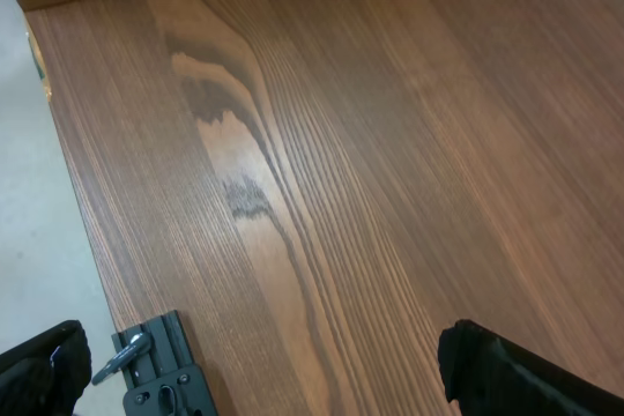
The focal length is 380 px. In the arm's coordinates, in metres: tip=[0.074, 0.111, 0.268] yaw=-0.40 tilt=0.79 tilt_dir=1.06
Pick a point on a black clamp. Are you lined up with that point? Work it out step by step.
Black clamp: at (162, 373)
Going straight down, the gripper lands at: (236, 336)
Offset right in the picture ≈ -0.065 m
Offset up in the picture ≈ -0.033 m
Picture right, in the arm's axes = (cos(yaw), sin(yaw)) = (cos(-0.40), sin(-0.40)) = (0.921, -0.389)
Picture up, in the arm's axes = (-sin(yaw), cos(yaw)) = (0.389, 0.921)
Move = offset right * picture right + offset up * picture up = -0.065 * (0.921, -0.389) + (-0.033) * (0.389, 0.921) = (-0.073, -0.005) m
New position = tip + move = (0.074, 0.111) + (-0.073, -0.005) = (0.001, 0.106) m
Distance to move = sqrt((-0.073)^2 + (-0.005)^2) = 0.073 m
Lined up (within 0.02 m)? 0.073 >= 0.02, so no
